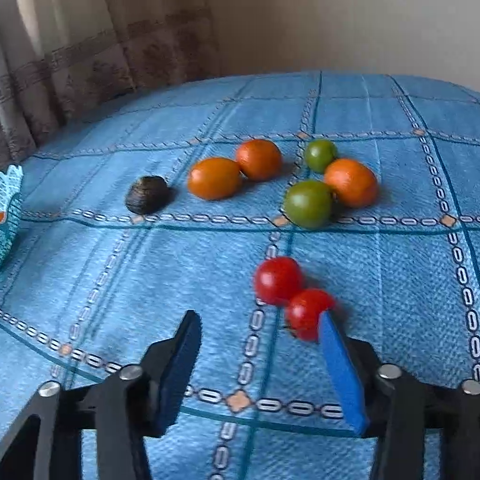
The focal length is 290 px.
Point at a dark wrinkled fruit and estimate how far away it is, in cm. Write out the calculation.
Location: (146, 195)
Edges: (129, 211), (165, 180)
Size in pixels = √((165 − 129)² + (211 − 180)²) = 48 px
Physical size ≈ 4.1 cm
Depth = focal length × physical size / size in pixels = 290 × 4.1 / 48 = 24.8 cm
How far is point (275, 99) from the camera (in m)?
0.376
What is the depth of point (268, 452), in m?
0.108
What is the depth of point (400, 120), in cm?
28.2
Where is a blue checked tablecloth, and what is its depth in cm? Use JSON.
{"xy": [405, 289], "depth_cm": 15.3}
